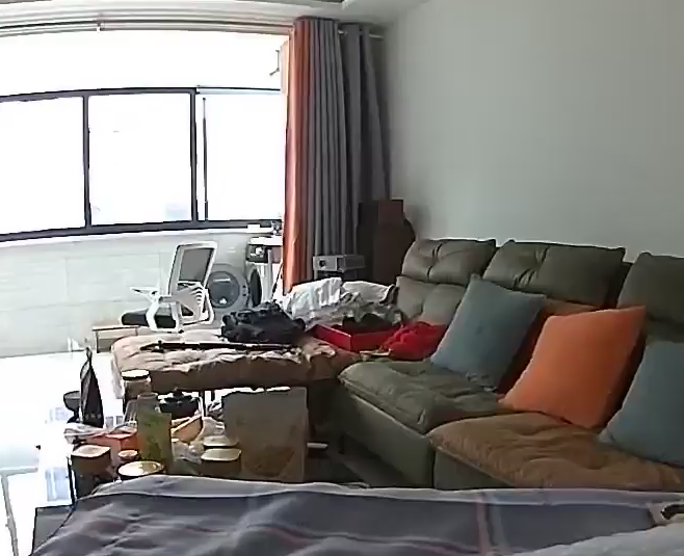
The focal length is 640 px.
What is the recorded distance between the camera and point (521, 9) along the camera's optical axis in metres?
2.785

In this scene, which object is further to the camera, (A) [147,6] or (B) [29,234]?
(B) [29,234]

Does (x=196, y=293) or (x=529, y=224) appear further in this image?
(x=196, y=293)

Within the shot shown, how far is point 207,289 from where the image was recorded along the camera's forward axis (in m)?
4.055

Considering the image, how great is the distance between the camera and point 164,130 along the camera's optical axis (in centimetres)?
487.7

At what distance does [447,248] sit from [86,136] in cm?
310.1

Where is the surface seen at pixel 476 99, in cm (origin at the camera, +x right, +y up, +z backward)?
(68.9, 92.4, -314.2)

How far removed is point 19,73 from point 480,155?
3233mm

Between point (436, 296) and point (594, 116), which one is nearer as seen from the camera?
point (594, 116)

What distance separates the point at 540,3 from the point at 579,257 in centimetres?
125.8

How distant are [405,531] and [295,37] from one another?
3829 mm

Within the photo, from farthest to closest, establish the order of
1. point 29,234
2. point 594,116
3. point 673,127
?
point 29,234
point 594,116
point 673,127

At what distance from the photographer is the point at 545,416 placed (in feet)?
5.931

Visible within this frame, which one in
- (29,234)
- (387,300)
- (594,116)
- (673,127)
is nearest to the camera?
(673,127)

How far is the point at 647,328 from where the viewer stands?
176.0 cm

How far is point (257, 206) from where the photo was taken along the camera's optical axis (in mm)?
5129

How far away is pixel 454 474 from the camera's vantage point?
1.664 meters

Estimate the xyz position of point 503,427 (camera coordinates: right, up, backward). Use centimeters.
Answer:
(45.5, -40.0, -170.9)

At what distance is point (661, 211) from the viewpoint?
6.762ft

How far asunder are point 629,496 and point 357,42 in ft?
12.747

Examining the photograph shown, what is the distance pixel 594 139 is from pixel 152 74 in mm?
3391

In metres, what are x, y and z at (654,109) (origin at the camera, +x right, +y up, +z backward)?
(1.133, 0.653, -2.087)

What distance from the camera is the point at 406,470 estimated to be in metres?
1.942
